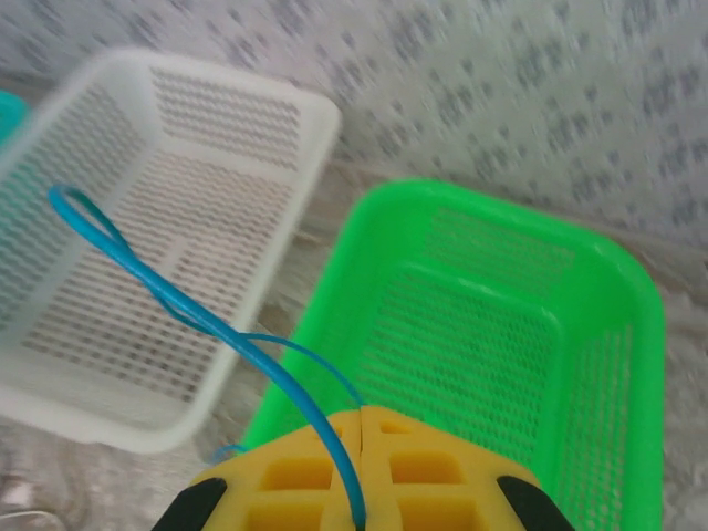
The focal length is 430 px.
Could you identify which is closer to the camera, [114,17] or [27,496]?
[27,496]

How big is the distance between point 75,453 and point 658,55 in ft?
1.923

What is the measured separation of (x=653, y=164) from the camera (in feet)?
1.454

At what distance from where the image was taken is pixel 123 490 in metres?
0.345

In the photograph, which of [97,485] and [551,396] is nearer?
[97,485]

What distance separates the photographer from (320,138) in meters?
0.420

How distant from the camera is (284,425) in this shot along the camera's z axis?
30.2cm

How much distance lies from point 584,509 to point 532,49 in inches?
14.75

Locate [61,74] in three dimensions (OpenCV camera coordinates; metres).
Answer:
(-0.381, -0.248, 0.554)

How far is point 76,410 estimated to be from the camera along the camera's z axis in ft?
0.904

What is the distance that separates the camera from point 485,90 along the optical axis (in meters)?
0.421

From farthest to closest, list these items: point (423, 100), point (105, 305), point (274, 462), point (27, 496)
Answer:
point (423, 100) → point (105, 305) → point (27, 496) → point (274, 462)

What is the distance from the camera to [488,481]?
0.062 meters

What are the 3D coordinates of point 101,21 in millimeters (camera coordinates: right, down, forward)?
(-278, -268, 468)

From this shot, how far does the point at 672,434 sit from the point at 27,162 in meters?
0.645

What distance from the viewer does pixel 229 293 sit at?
42.6cm

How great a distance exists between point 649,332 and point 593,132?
0.210 m
